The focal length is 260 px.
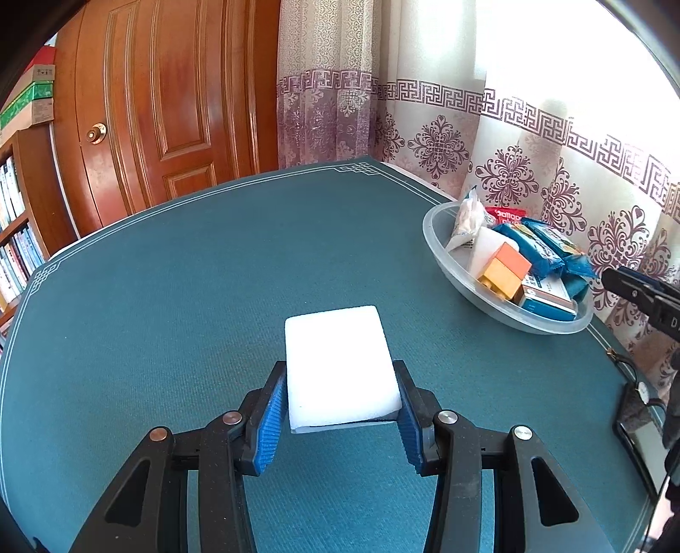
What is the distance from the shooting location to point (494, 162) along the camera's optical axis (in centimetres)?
32.1

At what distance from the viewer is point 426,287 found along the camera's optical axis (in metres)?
0.242

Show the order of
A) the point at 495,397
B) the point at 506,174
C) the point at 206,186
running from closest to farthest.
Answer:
the point at 495,397
the point at 506,174
the point at 206,186

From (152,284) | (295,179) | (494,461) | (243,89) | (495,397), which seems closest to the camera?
(494,461)

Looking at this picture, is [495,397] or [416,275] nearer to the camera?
[495,397]

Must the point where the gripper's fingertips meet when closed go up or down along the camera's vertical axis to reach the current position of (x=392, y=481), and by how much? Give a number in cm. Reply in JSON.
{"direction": "down", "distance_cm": 7.2}

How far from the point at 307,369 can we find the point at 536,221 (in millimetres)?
323

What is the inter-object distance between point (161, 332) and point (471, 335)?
0.876 feet

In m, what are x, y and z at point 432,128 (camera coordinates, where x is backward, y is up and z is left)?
(-0.432, 0.349, -0.184)

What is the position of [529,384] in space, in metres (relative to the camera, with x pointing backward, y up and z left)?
(-0.167, -0.070, -0.154)

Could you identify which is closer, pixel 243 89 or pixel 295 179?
pixel 295 179

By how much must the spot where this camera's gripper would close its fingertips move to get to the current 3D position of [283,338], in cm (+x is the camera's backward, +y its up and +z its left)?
(-6.3, 0.5, 4.4)

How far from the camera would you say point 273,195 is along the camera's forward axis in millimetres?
370

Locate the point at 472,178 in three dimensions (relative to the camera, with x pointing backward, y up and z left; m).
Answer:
(-0.360, 0.199, -0.214)

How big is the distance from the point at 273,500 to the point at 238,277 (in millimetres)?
195

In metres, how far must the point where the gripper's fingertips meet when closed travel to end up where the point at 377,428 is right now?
0.054

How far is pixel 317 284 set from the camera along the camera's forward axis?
237 millimetres

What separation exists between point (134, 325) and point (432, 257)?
315 mm

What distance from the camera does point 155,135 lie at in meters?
0.569

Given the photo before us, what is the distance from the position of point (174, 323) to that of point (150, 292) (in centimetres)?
6.1

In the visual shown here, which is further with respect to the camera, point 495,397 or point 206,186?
point 206,186

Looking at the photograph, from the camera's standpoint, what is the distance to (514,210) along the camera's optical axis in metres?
0.295

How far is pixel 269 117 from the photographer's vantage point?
74.8 centimetres

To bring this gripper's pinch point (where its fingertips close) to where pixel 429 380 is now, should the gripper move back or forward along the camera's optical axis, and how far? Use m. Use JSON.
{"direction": "forward", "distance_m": 0.043}

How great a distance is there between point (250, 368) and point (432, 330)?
5.70 inches

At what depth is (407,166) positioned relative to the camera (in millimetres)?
499

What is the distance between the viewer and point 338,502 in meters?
0.115
